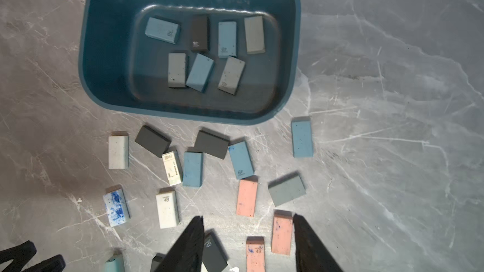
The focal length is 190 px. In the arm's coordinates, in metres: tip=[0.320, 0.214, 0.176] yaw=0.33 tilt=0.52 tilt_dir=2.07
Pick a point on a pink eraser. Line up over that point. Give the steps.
Pink eraser: pixel (248, 186)
Spot straight below the gripper: (261, 166)
Error right in the image ≈ -0.017 m
Error up in the image ≈ -0.023 m
Image right, in the arm's axes = (cos(yaw), sin(yaw)) = (cos(0.33), sin(0.33)) = (0.946, 0.324)
Image up, in the arm's axes = (-sin(yaw), cos(yaw)) = (-0.324, 0.946)
Move = error right × image right + error up × image up = -0.017 × (0.946, 0.324) + (-0.023) × (-0.324, 0.946) = (-0.009, -0.027) m
Target = tip + move = (0.320, 0.214) + (-0.009, -0.027) = (0.311, 0.187) m
Length of the move = √((-0.009)² + (-0.027)²) = 0.028 m
Lined up before the move (within 0.02 m)? 0.028 ≥ 0.02, so no
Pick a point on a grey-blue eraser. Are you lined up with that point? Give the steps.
Grey-blue eraser: pixel (238, 152)
Spot straight below the gripper: (261, 166)
Error right in the image ≈ -0.030 m
Error up in the image ≈ 0.019 m
Image right, in the arm's axes = (cos(yaw), sin(yaw)) = (cos(0.33), sin(0.33)) = (0.946, 0.324)
Image up, in the arm's axes = (-sin(yaw), cos(yaw)) = (-0.324, 0.946)
Move = error right × image right + error up × image up = -0.030 × (0.946, 0.324) + 0.019 × (-0.324, 0.946) = (-0.035, 0.008) m
Target = tip + move = (0.320, 0.214) + (-0.035, 0.008) = (0.285, 0.222) m
Length of the move = √((-0.035)² + 0.008²) = 0.036 m
Lined up (within 0.02 m)? 0.036 ≥ 0.02, so no
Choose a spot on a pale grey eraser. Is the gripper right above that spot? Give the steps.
Pale grey eraser: pixel (233, 70)
Spot straight below the gripper: (261, 166)
Error right in the image ≈ -0.037 m
Error up in the image ≈ 0.123 m
Image right, in the arm's axes = (cos(yaw), sin(yaw)) = (cos(0.33), sin(0.33)) = (0.946, 0.324)
Image up, in the arm's axes = (-sin(yaw), cos(yaw)) = (-0.324, 0.946)
Move = error right × image right + error up × image up = -0.037 × (0.946, 0.324) + 0.123 × (-0.324, 0.946) = (-0.075, 0.104) m
Target = tip + move = (0.320, 0.214) + (-0.075, 0.104) = (0.245, 0.318) m
Length of the move = √((-0.075)² + 0.104²) = 0.128 m
Lined up (within 0.02 m)? 0.128 ≥ 0.02, so no
